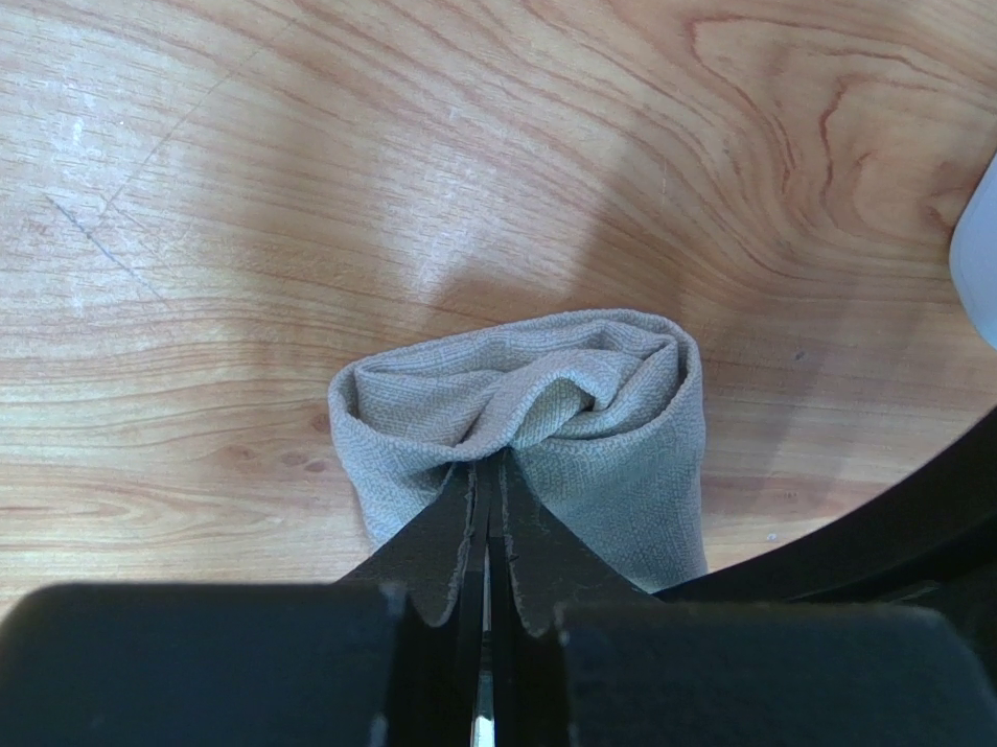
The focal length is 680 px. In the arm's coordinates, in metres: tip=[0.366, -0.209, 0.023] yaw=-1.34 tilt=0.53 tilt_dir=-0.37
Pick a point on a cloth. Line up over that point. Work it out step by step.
Cloth: pixel (569, 388)
Spot straight below the gripper: (472, 435)
Offset right in the picture ≈ 0.014 m
Offset up in the picture ≈ 0.021 m
Picture right, in the arm's axes = (cos(yaw), sin(yaw)) = (cos(-1.34), sin(-1.34)) = (0.229, -0.973)
Picture up, in the arm's axes = (-sin(yaw), cos(yaw)) = (0.973, 0.229)
Move = offset right * picture right + offset up * picture up = 0.014 * (0.229, -0.973) + 0.021 * (0.973, 0.229) = (0.024, -0.009) m
New position = tip + move = (0.366, -0.209) + (0.024, -0.009) = (0.390, -0.218) m
Distance to move = sqrt(0.024^2 + (-0.009)^2) = 0.026 m
Lined up before moving (within 0.02 m)? 0.026 >= 0.02, so no
